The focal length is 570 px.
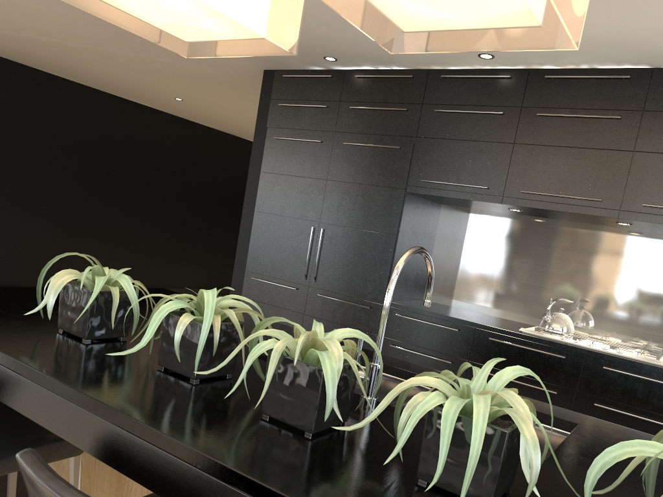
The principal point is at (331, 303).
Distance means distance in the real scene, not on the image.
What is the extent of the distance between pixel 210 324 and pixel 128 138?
7417mm

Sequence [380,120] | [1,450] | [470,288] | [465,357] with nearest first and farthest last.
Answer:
[1,450] < [465,357] < [380,120] < [470,288]

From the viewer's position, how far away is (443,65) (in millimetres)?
3979

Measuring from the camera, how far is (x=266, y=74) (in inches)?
194

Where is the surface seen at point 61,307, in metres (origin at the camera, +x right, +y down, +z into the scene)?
(-0.77, 0.01, 1.64)

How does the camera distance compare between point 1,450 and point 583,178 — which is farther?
point 583,178

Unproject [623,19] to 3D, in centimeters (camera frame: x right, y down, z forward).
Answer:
(142, -138, 278)

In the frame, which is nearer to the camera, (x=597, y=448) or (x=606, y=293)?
(x=597, y=448)

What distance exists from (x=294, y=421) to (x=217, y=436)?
175 mm

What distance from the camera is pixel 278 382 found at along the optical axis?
1.21 metres

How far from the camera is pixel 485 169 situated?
3866 millimetres

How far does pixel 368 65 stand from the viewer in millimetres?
4276

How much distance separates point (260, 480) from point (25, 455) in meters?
0.52

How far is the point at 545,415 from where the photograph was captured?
5.54ft

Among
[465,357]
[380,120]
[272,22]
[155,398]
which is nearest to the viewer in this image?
[155,398]

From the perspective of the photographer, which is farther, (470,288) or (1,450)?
(470,288)

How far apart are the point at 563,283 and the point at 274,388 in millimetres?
3572

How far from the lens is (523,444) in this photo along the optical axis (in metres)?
0.94

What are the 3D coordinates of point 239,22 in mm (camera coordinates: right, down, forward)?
(-272, -829, 1686)

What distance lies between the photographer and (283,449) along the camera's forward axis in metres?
1.09

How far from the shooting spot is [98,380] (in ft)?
4.25

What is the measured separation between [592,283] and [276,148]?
273 cm

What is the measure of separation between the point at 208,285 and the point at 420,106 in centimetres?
638
